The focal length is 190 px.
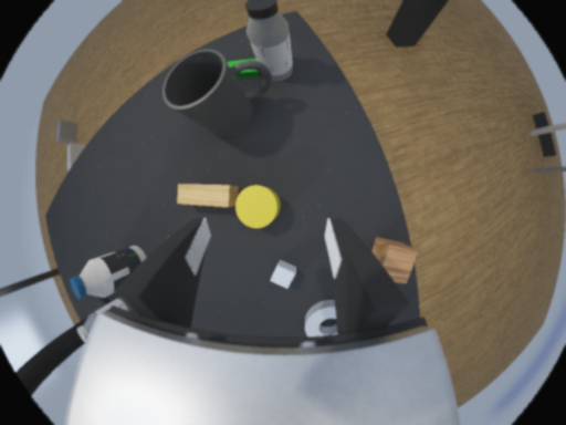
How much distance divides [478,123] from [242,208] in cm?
178.3

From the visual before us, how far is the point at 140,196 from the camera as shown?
0.26 m

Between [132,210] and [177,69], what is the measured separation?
248 mm

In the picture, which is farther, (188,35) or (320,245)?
(188,35)

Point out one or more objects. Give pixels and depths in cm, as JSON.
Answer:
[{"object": "cylinder", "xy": [258, 206], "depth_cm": 21.1}, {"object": "bottle", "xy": [270, 38], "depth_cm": 13.9}, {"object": "cube", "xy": [283, 273], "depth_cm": 22.6}, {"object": "block", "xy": [208, 195], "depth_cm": 21.5}, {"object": "mug", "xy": [224, 97], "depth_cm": 15.6}]

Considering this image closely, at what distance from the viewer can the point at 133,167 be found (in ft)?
0.86

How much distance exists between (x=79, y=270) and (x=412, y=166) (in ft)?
5.04

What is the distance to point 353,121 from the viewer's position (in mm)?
223

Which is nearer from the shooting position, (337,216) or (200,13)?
(337,216)

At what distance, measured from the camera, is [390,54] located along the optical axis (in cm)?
85.7

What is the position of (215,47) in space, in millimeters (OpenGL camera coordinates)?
(-115, 279, -229)

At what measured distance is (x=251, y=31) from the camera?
0.439 ft

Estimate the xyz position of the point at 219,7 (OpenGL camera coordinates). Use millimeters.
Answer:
(-545, 1759, -918)

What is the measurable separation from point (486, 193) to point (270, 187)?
1667 mm

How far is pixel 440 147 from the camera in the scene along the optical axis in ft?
2.92

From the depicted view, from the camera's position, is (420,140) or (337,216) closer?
(337,216)

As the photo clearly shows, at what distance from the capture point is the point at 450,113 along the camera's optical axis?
2.792 feet

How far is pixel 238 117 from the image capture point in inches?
8.03
